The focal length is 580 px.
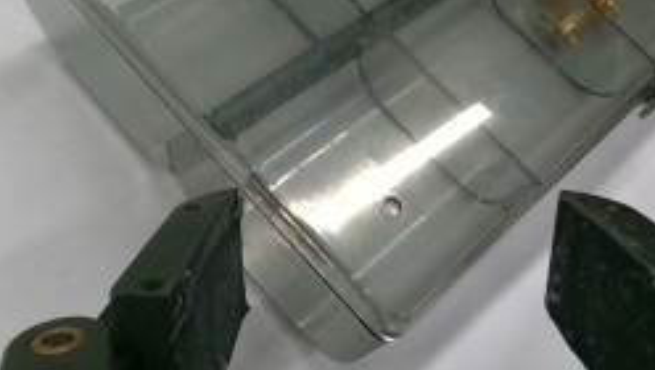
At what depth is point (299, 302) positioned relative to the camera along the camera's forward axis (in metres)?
0.12

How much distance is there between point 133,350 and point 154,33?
0.12 m

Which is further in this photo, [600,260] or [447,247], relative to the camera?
[447,247]

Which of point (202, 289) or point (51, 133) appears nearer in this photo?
point (202, 289)

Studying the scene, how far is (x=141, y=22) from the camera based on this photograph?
165mm

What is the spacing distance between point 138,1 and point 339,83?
62mm

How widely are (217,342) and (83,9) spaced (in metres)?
0.07

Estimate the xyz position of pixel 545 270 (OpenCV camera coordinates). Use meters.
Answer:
(0.061, 0.024, 0.157)

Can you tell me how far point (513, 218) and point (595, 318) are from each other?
1.40 inches

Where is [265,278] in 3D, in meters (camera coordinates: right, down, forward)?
(-0.014, 0.021, 0.128)

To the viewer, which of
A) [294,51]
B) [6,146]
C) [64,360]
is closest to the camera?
[64,360]

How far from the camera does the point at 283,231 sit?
97 mm

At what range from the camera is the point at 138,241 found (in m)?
0.14

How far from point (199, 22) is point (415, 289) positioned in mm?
97

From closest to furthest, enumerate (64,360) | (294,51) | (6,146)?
(64,360) < (6,146) < (294,51)

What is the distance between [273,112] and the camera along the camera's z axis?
149 mm

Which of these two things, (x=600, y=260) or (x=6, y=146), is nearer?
(x=600, y=260)

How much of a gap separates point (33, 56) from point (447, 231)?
121 mm

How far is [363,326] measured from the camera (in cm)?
9.4

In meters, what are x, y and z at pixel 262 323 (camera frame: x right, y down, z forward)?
(-0.015, 0.033, 0.136)

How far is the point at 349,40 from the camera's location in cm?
15.2

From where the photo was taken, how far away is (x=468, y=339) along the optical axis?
144 millimetres

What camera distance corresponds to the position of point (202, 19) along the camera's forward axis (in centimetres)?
17.0
